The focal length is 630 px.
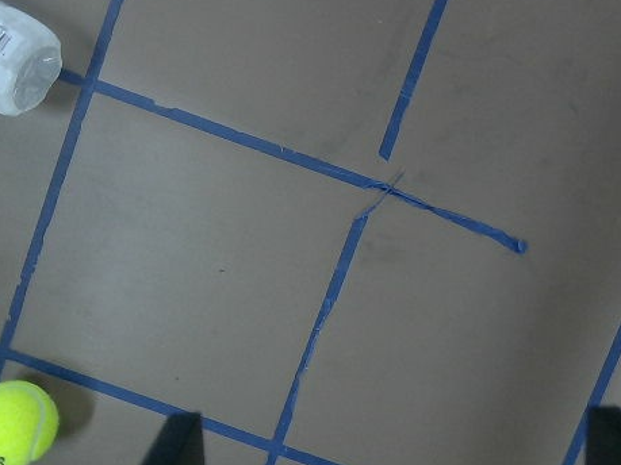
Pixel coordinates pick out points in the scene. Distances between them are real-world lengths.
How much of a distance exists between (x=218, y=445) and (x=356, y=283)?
0.186 m

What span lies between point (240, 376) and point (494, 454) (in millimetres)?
228

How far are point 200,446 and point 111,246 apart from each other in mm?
411

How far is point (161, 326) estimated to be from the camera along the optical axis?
21.37 inches

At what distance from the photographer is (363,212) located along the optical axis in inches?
20.31

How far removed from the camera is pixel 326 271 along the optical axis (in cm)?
52.6

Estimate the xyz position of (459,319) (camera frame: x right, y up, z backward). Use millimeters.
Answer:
(125, -73, -525)

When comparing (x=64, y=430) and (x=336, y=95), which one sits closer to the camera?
(x=336, y=95)

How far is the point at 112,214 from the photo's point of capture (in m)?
0.530

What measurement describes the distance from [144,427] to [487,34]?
1.437 ft

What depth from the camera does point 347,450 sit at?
550 millimetres

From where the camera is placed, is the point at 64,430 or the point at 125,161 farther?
the point at 64,430

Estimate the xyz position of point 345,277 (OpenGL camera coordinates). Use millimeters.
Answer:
(29, -38, -526)

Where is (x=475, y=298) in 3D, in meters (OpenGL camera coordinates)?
(0.137, -0.055, -0.521)

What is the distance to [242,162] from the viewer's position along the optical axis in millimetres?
516

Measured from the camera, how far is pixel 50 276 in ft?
1.779

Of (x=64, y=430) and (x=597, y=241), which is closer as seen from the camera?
(x=597, y=241)

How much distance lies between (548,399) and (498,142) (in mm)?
222

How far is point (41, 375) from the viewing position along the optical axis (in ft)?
1.824

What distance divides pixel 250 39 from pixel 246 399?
30.1cm

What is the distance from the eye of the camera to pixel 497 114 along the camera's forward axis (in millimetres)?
496
